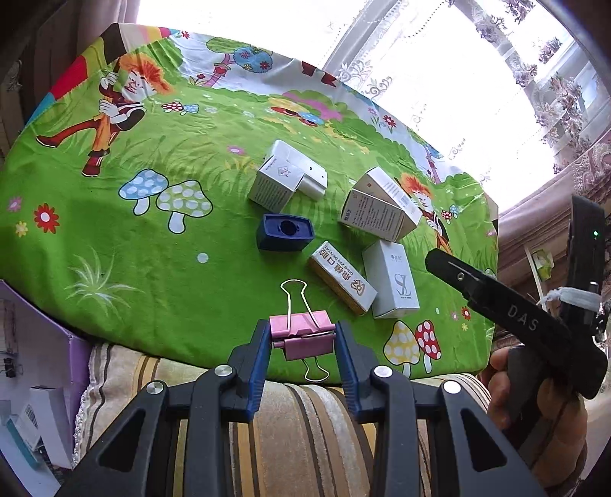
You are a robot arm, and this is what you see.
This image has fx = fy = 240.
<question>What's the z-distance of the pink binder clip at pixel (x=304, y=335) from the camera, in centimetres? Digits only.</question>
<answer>11</answer>
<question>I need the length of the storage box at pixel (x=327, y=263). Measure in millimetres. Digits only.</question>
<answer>78</answer>
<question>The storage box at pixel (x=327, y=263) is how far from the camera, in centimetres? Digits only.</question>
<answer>23</answer>
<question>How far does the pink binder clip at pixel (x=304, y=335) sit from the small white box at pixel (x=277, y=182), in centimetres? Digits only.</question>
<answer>15</answer>
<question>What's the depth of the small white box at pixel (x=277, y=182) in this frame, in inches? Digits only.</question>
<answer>8</answer>
